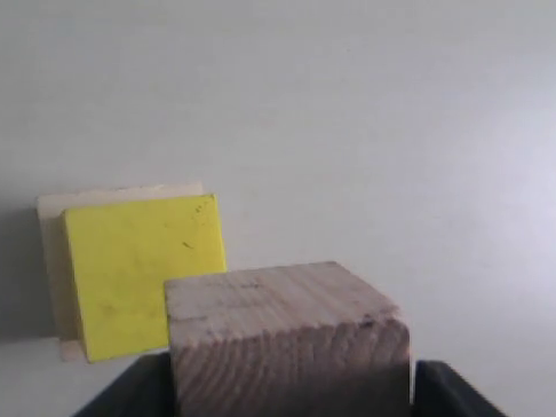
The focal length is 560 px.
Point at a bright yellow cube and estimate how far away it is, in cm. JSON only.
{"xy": [128, 246], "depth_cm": 22.1}
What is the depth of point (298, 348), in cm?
10.3
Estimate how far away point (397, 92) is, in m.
0.431
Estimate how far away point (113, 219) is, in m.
0.219
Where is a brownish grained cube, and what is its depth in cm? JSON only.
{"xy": [291, 355], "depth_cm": 10.3}
